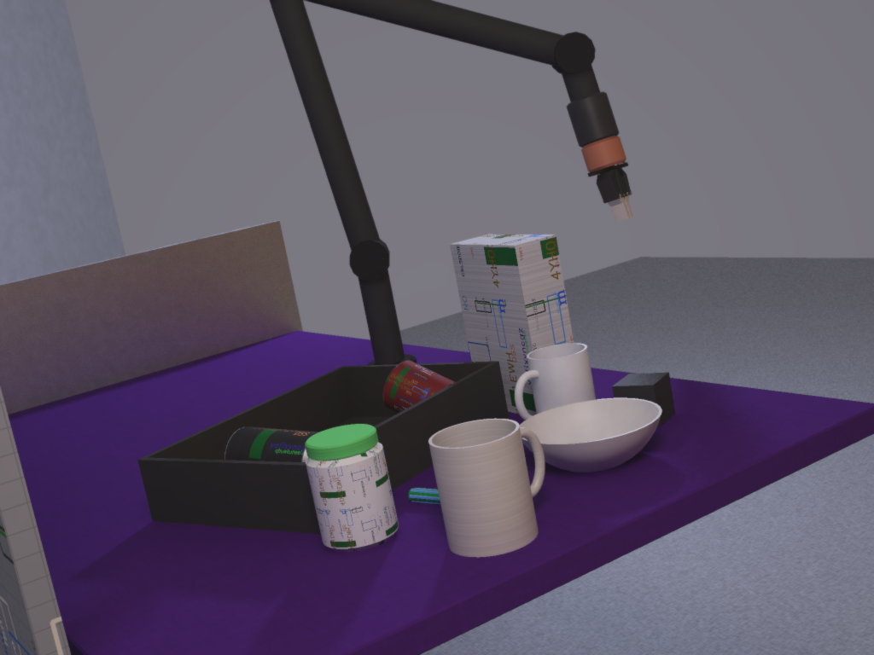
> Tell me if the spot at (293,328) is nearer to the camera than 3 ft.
No.
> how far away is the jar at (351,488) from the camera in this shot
3.6 ft.
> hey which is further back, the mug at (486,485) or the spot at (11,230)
The spot at (11,230).
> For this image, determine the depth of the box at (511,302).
4.7 ft.
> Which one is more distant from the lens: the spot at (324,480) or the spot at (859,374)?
The spot at (859,374).
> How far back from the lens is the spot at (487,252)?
4.8 ft.
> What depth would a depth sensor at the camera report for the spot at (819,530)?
9.5 ft.
